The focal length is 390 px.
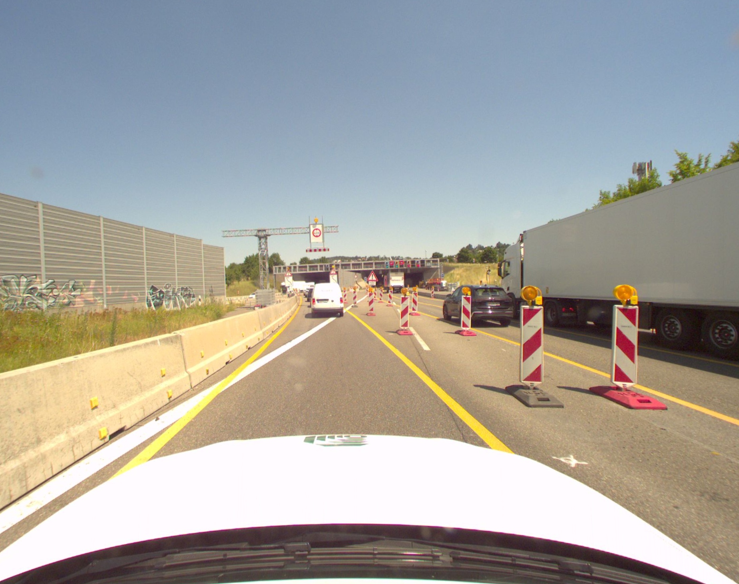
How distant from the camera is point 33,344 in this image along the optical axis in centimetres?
812

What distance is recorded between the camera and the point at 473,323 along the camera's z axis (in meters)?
13.1

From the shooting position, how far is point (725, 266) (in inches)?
350

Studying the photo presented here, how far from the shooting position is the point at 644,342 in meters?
11.4

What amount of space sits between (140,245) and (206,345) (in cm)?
2154

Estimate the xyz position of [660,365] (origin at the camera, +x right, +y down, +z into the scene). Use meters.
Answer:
(5.46, 1.38, 8.05)

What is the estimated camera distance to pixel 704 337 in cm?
953

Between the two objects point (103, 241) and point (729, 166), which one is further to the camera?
point (103, 241)

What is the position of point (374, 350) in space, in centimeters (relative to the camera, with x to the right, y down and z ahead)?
(7, 141, 960)

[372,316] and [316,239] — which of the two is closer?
[372,316]

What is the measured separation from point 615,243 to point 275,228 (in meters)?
25.9

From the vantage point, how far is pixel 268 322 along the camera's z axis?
1342 cm

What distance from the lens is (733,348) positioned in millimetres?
8785

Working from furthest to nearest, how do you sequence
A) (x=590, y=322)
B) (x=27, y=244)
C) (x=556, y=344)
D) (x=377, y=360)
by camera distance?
(x=27, y=244) → (x=590, y=322) → (x=556, y=344) → (x=377, y=360)

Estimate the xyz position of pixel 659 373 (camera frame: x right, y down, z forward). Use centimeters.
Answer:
(494, 138, 730)

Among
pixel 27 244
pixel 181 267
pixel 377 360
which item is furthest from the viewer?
pixel 181 267

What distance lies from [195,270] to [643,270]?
29.9 metres

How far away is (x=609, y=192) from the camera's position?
161ft

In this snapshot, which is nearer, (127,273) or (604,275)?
(604,275)

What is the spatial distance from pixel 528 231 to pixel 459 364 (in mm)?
12141

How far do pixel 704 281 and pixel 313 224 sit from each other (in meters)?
27.3

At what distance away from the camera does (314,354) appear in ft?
29.4

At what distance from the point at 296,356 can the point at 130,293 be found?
19.9 m
